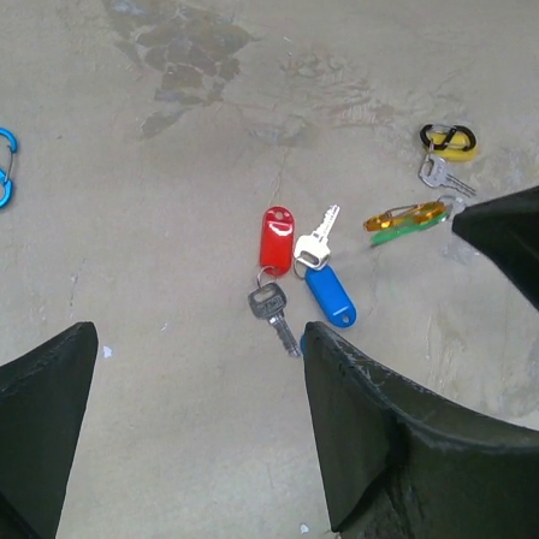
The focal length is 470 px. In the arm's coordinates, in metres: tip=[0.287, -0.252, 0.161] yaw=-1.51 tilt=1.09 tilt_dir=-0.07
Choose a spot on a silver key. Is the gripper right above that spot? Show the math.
Silver key: pixel (268, 298)
Going straight down, the gripper lands at: (147, 350)
Gap right in the picture ≈ 0.078 m
Gap up in the picture ≈ 0.034 m
Picture right, in the arm's axes = (cos(yaw), sin(yaw)) = (cos(-1.51), sin(-1.51)) = (0.061, -0.998)
Picture up, in the arm's axes = (-sin(yaw), cos(yaw)) = (0.998, 0.061)
Move = gap right × picture right + gap up × picture up = 0.078 × (0.061, -0.998) + 0.034 × (0.998, 0.061) = (0.039, -0.076) m
Target = tip + move = (0.287, -0.252) + (0.039, -0.076) = (0.326, -0.328) m
Distance to move = √(0.039² + (-0.076)²) = 0.085 m
Lined up (within 0.02 m)? 0.085 ≥ 0.02, so no
